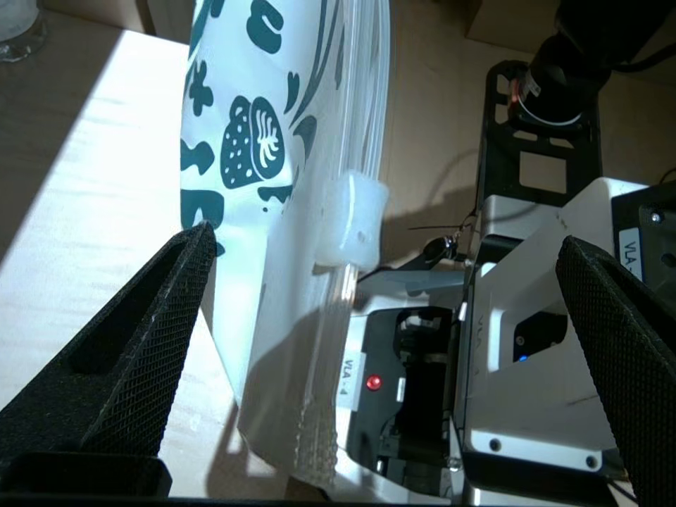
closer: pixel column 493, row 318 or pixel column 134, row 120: Pixel column 134, row 120
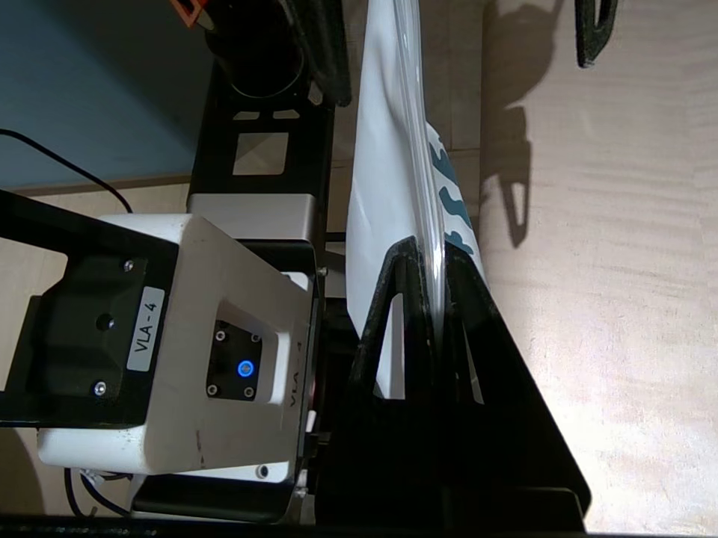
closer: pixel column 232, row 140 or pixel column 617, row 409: Pixel column 617, row 409
